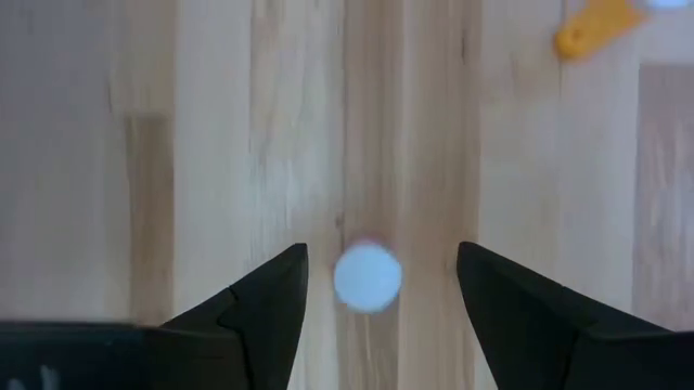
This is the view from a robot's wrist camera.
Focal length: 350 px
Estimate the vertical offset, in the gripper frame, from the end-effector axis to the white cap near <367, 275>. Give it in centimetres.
2.0 centimeters down
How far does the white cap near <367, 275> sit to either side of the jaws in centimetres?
0.4 centimeters left
